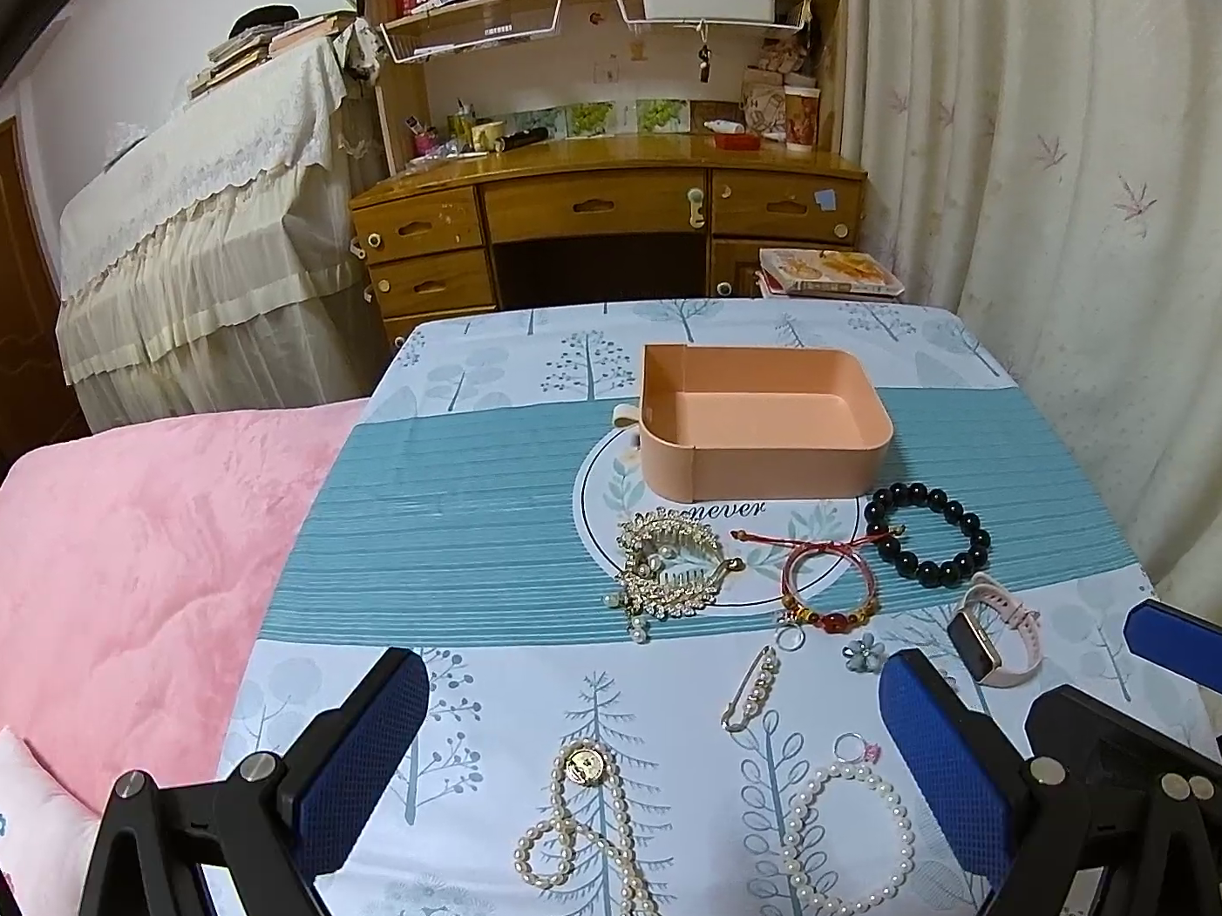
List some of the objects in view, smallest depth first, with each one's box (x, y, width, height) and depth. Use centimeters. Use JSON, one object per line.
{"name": "pearl hair clip", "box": [721, 646, 60, 88], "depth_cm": 26.4}
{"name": "blue flower hair clip", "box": [842, 632, 44, 42], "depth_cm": 27.7}
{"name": "red string bracelet", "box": [730, 530, 148, 104], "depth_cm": 28.5}
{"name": "ring", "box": [774, 616, 32, 37], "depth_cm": 28.9}
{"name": "black bead bracelet", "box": [864, 482, 128, 105], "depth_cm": 29.9}
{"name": "pearl hair clip", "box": [605, 506, 140, 138], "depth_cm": 34.2}
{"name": "orange storage box", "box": [640, 344, 253, 159], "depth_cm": 42.4}
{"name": "wooden desk", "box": [351, 135, 515, 211], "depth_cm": 105.6}

